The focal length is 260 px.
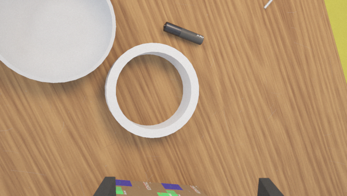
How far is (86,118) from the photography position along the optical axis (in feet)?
0.85

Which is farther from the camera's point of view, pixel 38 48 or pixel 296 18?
pixel 296 18

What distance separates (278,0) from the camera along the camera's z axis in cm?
32.3

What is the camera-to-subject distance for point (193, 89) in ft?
0.88

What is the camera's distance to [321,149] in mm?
357

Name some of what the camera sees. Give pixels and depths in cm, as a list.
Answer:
- bowl (55,37): 24.3 cm
- battery (183,33): 27.5 cm

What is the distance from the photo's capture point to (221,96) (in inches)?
12.01

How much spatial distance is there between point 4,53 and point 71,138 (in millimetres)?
95

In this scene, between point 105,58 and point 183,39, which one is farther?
point 183,39

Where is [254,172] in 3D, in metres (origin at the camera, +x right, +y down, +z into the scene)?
(0.101, 0.093, 0.325)

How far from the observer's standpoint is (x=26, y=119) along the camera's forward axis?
0.797 feet

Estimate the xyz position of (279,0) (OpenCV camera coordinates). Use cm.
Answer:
(13.0, -12.1, 32.3)

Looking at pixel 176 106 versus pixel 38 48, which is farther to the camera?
pixel 176 106

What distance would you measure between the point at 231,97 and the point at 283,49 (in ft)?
0.31

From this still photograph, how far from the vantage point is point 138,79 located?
27.4 centimetres

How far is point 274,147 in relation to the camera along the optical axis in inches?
13.09

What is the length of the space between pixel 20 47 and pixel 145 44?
0.363ft

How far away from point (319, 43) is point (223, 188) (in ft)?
0.74
